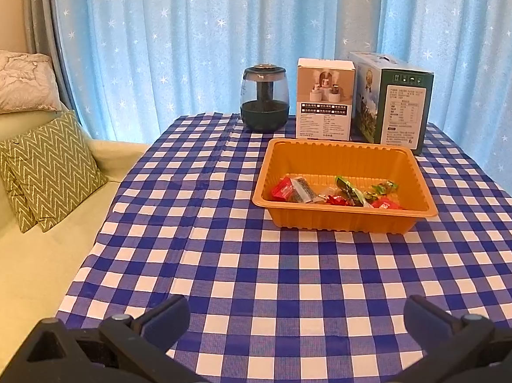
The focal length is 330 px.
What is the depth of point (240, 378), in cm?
31.3
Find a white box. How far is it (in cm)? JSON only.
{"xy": [324, 82], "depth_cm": 71.6}
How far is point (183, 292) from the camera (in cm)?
40.3
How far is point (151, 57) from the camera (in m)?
1.045
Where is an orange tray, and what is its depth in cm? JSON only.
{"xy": [363, 163], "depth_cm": 62.3}
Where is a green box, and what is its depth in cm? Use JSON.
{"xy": [393, 90], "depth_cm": 64.4}
